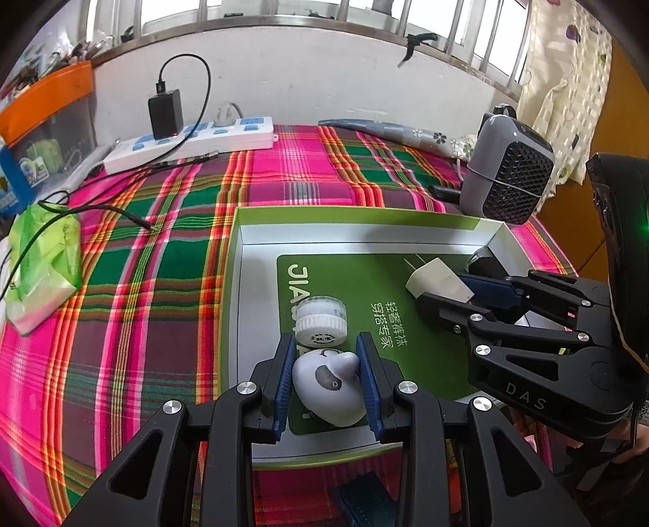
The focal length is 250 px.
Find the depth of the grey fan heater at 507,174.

19.0 cm or so.

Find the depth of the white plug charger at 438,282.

15.4 cm or so.

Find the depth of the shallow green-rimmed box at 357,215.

17.1 cm or so.

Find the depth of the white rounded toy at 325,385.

9.7 cm or so.

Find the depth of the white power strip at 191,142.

25.2 cm or so.

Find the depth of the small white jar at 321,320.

12.0 cm or so.

